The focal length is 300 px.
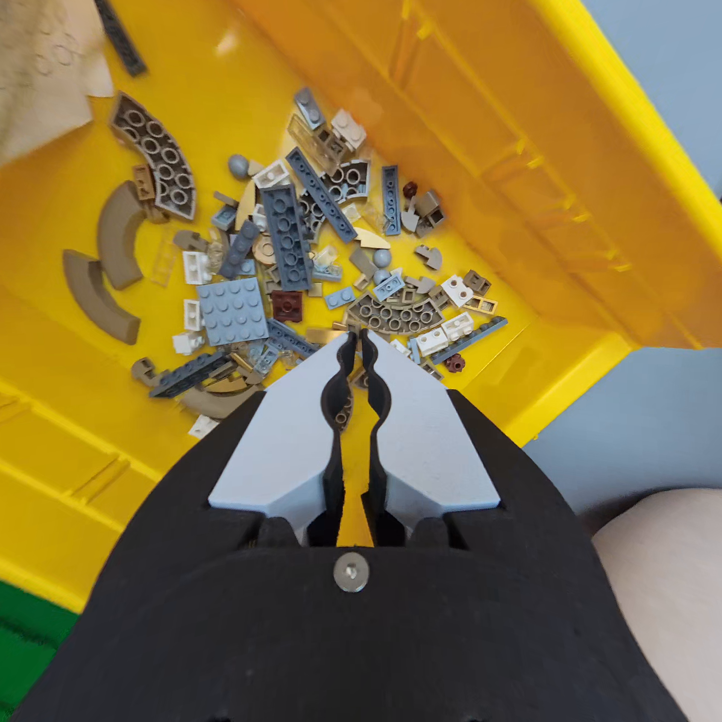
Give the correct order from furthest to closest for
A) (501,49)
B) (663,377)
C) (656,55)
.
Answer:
(663,377) → (656,55) → (501,49)

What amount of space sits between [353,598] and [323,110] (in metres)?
0.19

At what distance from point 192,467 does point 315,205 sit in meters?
0.13

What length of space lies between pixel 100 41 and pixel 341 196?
11.6 centimetres

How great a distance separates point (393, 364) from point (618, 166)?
8.0cm

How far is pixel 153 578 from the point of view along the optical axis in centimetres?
5.3

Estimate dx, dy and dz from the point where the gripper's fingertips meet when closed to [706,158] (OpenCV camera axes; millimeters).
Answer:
(183, -92, 7)

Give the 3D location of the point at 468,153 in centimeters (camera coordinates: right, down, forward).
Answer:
(3.8, -7.4, 10.8)

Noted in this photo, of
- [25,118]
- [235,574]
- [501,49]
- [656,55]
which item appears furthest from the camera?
[656,55]

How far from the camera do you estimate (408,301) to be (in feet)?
0.55

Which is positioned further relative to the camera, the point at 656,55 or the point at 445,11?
the point at 656,55

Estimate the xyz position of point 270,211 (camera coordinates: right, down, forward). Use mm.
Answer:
(-43, -71, 145)

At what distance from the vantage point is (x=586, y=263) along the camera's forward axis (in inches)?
4.46

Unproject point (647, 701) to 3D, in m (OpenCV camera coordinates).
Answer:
(0.038, 0.046, 0.041)

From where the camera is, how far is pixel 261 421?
85 mm

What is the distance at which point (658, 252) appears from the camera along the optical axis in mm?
88

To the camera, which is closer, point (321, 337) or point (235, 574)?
point (235, 574)

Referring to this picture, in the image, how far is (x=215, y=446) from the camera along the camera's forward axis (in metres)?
0.08

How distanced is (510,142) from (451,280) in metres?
0.07

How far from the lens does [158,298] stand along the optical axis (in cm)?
16.9

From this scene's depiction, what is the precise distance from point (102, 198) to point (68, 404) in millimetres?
104

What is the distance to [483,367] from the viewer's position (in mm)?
188

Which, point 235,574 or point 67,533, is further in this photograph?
point 67,533

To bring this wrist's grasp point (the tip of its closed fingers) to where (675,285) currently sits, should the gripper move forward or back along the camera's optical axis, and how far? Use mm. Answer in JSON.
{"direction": "back", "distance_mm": 59}

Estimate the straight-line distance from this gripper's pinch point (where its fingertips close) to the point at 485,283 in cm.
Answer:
7.7

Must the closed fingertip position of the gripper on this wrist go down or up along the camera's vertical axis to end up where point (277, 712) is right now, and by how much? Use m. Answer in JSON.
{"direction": "down", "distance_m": 0.058}

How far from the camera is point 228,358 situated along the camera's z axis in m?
0.17
